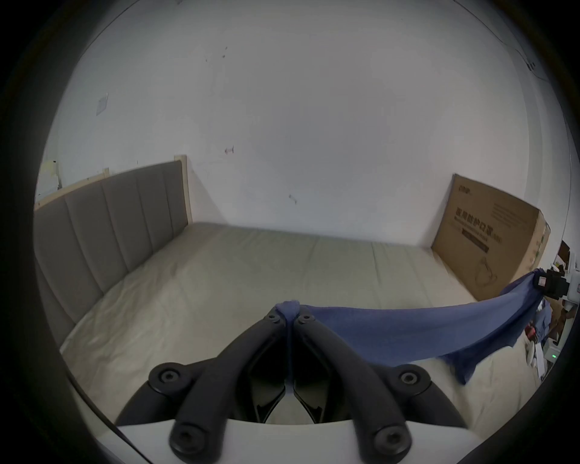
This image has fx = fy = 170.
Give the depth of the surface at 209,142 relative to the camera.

0.730 meters

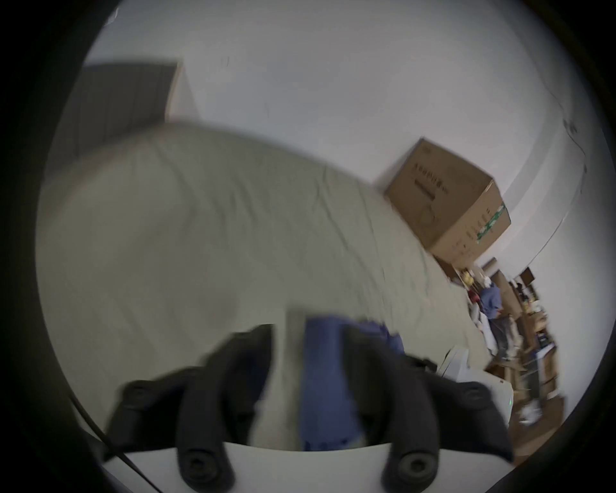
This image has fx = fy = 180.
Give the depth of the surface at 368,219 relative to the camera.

0.636 meters

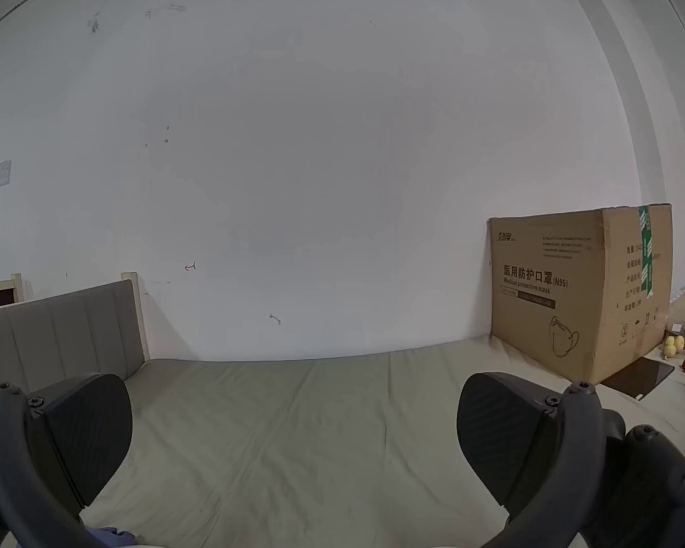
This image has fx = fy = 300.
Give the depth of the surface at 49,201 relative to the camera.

0.942 meters

